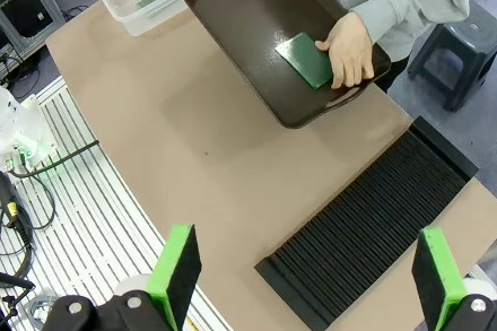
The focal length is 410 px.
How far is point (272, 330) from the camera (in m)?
0.71
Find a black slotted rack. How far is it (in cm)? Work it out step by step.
Location: (367, 232)
Edges: (340, 192), (400, 256)
Apparent size = sqrt((400 - 340)**2 + (256 - 192)**2) = 88 px
Physical size ~ 18.0 cm
Distance = focal length * physical size / apparent size = 410 * 18.0 / 88 = 83.9 cm
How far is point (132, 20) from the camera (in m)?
0.94
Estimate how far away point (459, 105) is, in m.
1.89
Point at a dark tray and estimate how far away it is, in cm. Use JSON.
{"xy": [245, 22], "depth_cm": 82.2}
